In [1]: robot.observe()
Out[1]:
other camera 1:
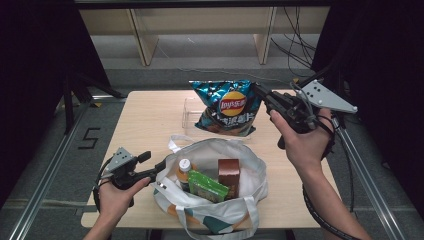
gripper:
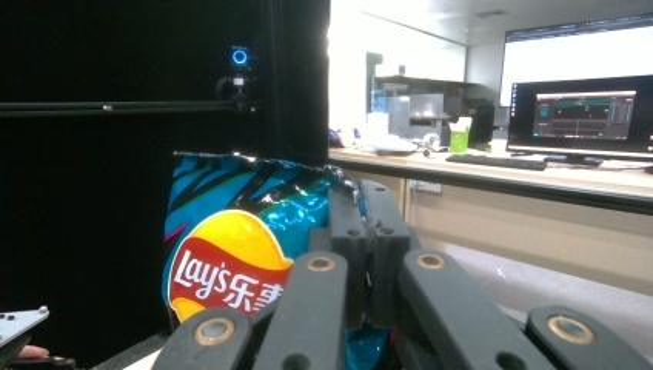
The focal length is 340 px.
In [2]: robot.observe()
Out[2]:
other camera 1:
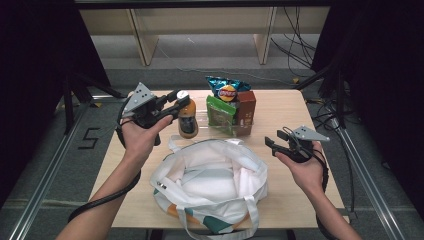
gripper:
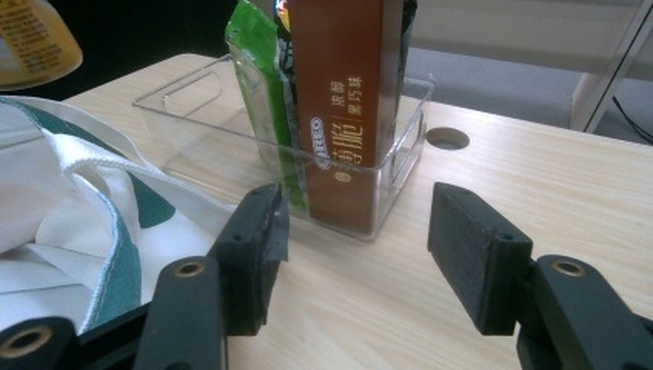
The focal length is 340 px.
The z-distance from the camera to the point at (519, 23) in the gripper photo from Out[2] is 1.28 m.
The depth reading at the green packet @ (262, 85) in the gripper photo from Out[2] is 0.23 m.
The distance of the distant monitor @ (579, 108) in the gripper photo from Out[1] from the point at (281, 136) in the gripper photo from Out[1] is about 1.40 m.
